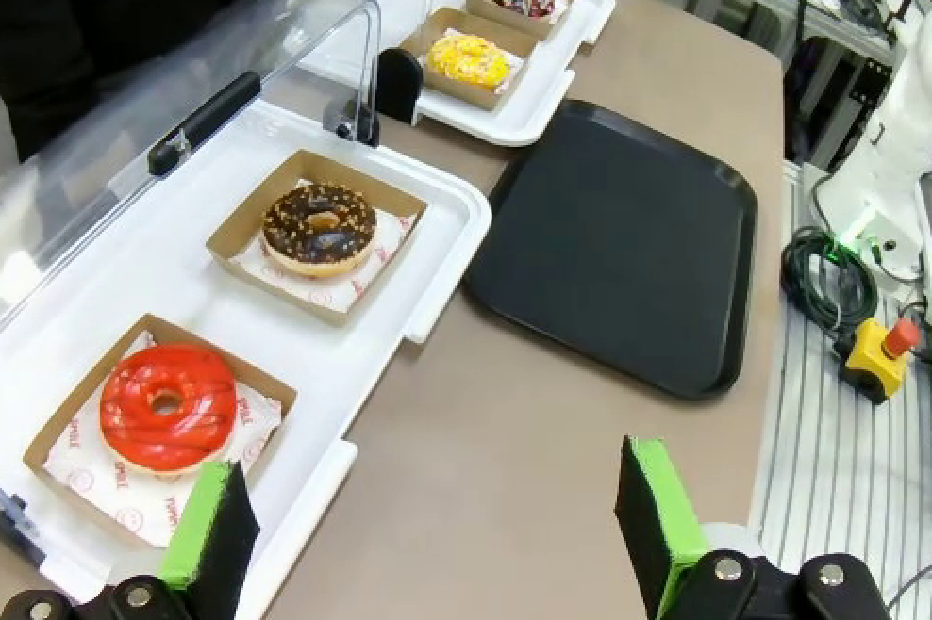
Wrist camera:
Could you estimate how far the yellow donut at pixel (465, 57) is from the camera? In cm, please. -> The z-distance from the camera to the yellow donut at pixel (465, 57) is 71.7 cm.
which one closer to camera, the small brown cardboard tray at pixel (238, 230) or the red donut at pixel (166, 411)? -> In the depth comparison of the small brown cardboard tray at pixel (238, 230) and the red donut at pixel (166, 411), the closer one is the red donut.
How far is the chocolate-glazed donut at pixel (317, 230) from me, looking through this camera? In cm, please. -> In camera coordinates, the chocolate-glazed donut at pixel (317, 230) has a depth of 53.6 cm.
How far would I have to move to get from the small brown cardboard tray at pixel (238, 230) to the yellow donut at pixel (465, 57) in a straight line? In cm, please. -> The vector from the small brown cardboard tray at pixel (238, 230) to the yellow donut at pixel (465, 57) has a length of 34.1 cm.
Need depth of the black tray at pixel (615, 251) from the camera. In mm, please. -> The depth of the black tray at pixel (615, 251) is 607 mm.
